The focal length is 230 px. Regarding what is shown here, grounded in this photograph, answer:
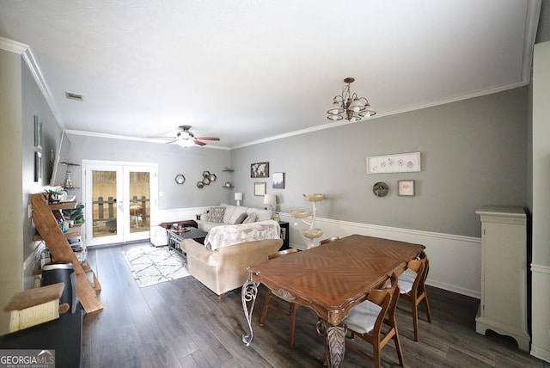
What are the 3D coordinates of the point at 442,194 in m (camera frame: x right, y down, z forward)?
(2.48, 0.16, 3.46)

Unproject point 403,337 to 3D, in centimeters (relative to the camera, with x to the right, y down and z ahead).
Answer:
(129, 154, 235)

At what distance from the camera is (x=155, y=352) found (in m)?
2.16

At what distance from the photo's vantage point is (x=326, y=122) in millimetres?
4785

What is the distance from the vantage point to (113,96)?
3.31m

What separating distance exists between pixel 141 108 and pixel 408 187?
179 inches

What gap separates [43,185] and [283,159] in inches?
173

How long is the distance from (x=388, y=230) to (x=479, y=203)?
128 centimetres

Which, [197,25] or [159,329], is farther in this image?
[159,329]

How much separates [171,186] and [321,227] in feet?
14.4

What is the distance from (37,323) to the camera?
3.58 ft

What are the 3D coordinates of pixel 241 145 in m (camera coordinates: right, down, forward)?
(-1.06, -1.20, 7.31)

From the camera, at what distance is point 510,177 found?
297 centimetres

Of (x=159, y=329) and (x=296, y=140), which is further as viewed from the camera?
(x=296, y=140)

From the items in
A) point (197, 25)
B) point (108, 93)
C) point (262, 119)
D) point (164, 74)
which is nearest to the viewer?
point (197, 25)

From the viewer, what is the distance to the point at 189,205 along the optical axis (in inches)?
276

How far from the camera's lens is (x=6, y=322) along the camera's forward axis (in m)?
1.99

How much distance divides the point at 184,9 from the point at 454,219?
13.4 feet

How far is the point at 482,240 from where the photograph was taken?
8.05 feet

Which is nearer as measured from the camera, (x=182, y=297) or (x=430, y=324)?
(x=430, y=324)

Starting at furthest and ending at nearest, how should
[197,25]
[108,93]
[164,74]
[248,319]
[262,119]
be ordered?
[262,119] → [108,93] → [164,74] → [248,319] → [197,25]

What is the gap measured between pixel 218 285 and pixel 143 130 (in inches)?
159

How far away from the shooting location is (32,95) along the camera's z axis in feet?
8.33
